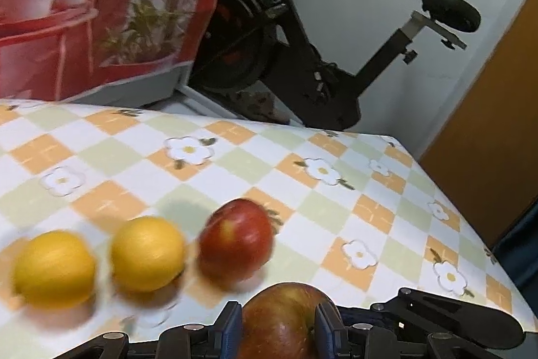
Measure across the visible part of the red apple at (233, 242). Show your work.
Physical span ≈ 5.7 cm
Opposite edges: (209, 218), (260, 268)
Apparent span = √((260 − 209)² + (268 − 218)²) = 71 px
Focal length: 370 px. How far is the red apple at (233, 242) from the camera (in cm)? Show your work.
Distance = focal length × physical span ÷ apparent span = 370 × 5.7 ÷ 71 = 29.7 cm
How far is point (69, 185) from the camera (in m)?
0.311
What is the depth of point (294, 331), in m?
0.155
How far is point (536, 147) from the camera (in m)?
0.712
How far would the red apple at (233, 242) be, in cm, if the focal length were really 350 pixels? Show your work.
Distance = focal length × physical span ÷ apparent span = 350 × 5.7 ÷ 71 = 28.1 cm
